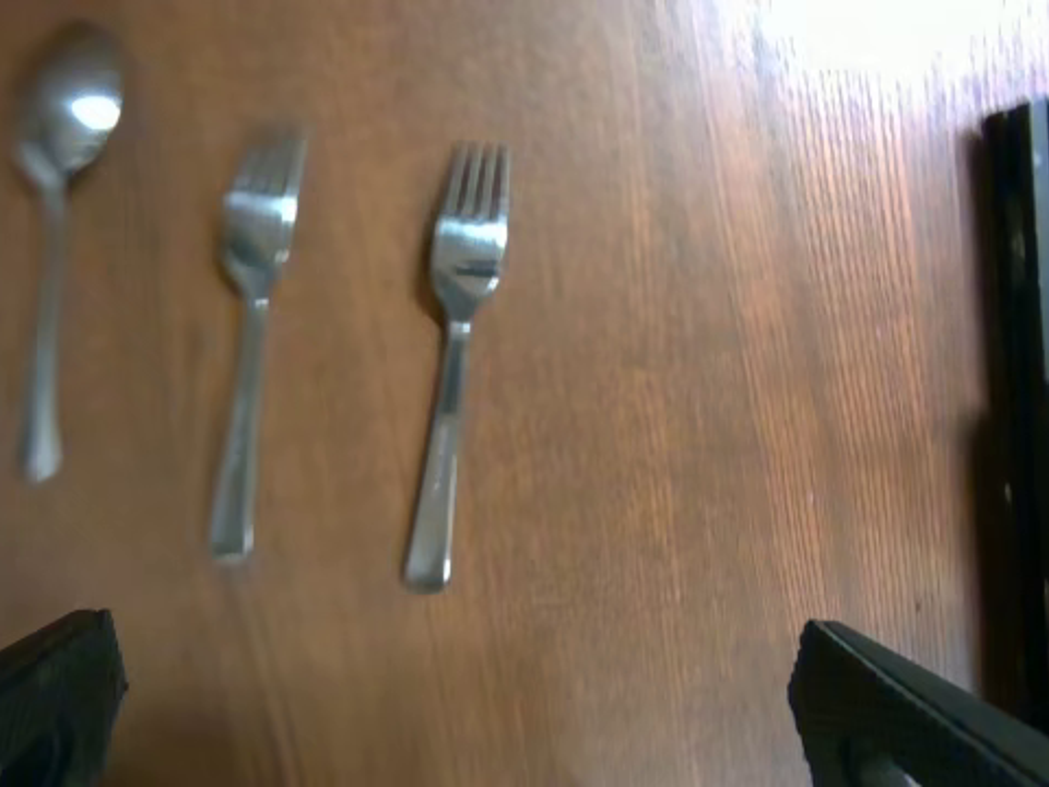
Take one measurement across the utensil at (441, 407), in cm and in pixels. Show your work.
True size ≈ 18.6 cm
Opposite edges: (412, 588), (485, 146)
Apparent size = √((485 - 412)² + (588 - 146)²) = 448 px
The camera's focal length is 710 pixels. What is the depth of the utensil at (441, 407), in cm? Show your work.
Depth = focal length × true size / apparent size = 710 × 18.6 / 448 = 29.5 cm
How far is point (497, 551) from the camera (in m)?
0.303
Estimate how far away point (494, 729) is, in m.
0.316
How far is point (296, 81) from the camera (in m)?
0.277
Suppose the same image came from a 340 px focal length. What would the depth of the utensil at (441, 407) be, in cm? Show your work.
Depth = focal length × true size / apparent size = 340 × 18.6 / 448 = 14.1 cm
